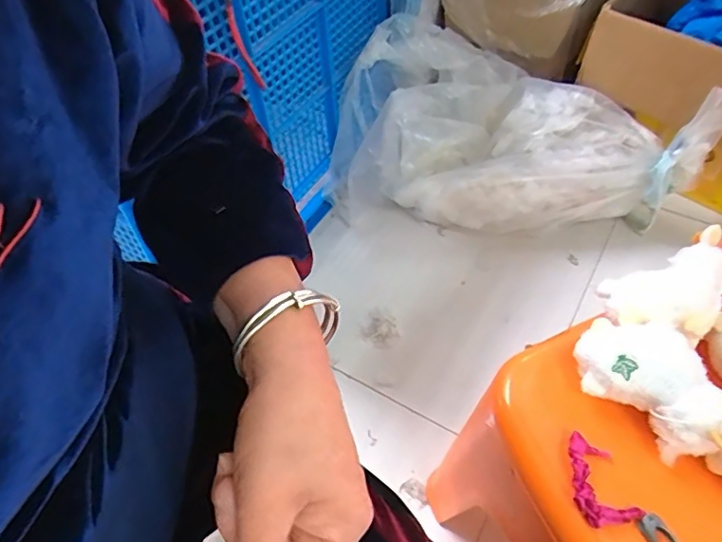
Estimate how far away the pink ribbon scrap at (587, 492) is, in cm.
41.2
